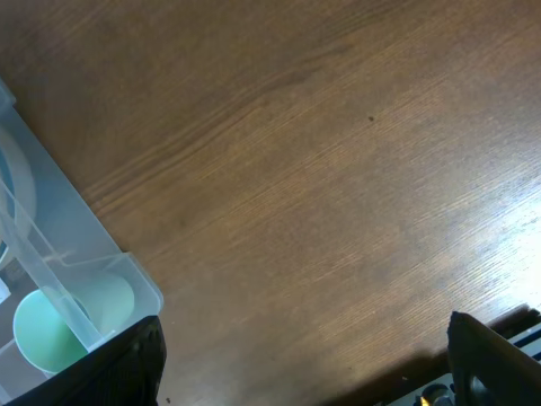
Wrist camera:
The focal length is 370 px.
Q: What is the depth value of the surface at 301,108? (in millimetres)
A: Around 364 mm
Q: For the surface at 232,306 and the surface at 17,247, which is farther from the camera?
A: The surface at 232,306
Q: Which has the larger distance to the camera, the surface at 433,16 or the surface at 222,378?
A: The surface at 222,378
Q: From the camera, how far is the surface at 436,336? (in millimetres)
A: Around 362 mm
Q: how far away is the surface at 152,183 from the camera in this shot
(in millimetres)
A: Around 399 mm
